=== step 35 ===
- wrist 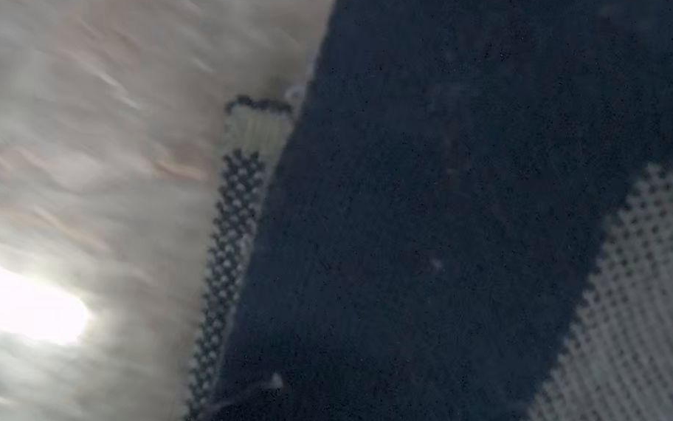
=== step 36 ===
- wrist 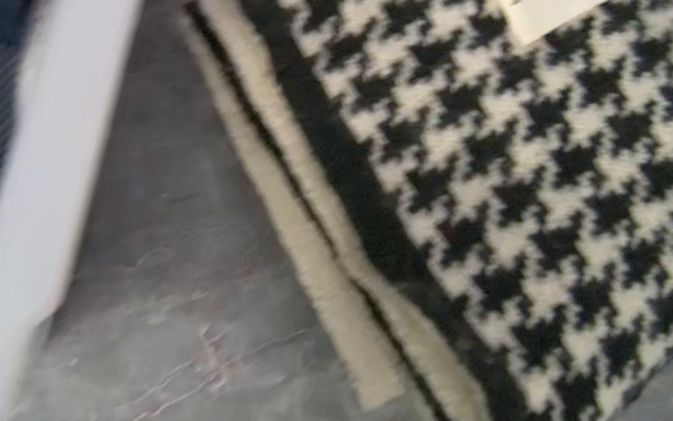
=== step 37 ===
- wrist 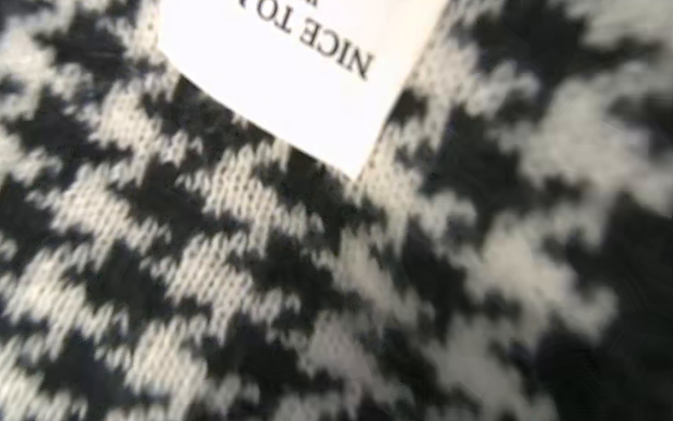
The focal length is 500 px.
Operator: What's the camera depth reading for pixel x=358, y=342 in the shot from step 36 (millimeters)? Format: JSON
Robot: {"value_mm": 171}
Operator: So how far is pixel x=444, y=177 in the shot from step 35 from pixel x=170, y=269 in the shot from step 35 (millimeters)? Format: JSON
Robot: {"value_mm": 53}
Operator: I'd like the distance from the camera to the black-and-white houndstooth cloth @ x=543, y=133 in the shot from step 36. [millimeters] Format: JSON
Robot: {"value_mm": 182}
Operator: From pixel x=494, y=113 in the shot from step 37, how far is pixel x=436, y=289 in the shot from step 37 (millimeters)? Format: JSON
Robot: {"value_mm": 30}
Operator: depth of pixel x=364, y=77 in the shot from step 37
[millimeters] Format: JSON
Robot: {"value_mm": 84}
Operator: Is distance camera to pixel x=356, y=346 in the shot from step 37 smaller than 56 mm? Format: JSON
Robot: {"value": false}
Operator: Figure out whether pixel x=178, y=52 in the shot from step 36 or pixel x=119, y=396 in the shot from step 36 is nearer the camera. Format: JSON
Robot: {"value": "pixel x=119, y=396 in the shot from step 36"}
